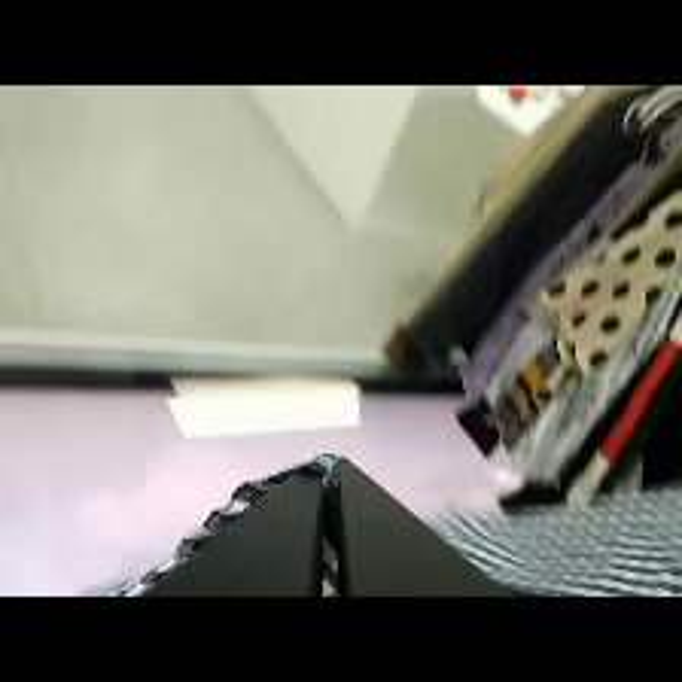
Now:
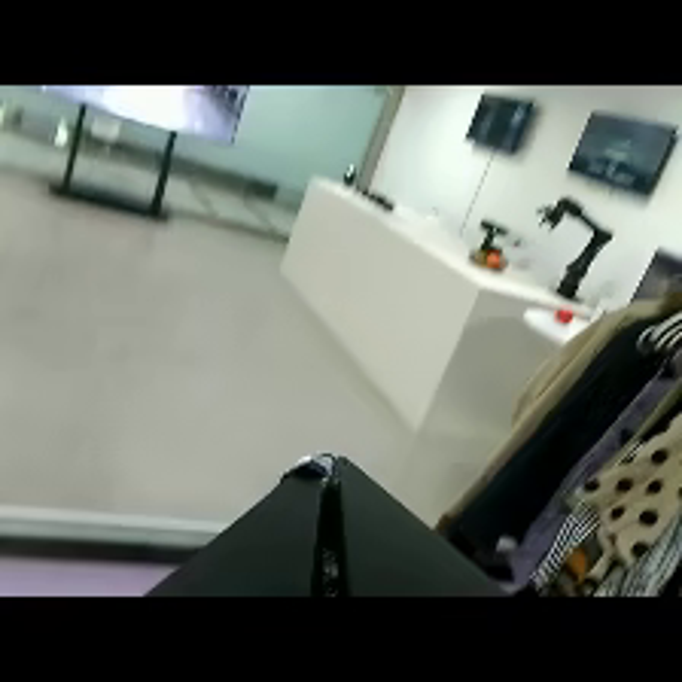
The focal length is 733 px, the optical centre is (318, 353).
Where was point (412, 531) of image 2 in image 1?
on the gripper
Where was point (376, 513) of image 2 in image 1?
on the gripper
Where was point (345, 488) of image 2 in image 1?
on the gripper
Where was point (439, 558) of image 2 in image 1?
on the gripper
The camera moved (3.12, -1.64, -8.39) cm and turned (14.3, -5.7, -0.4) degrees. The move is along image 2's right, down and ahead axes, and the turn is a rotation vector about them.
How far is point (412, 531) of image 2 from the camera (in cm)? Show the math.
In image 1: it moves with the camera, so can't triangulate
Estimated depth ≈ 12.3 cm
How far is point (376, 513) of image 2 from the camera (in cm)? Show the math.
In image 1: it moves with the camera, so can't triangulate
Estimated depth ≈ 13.1 cm
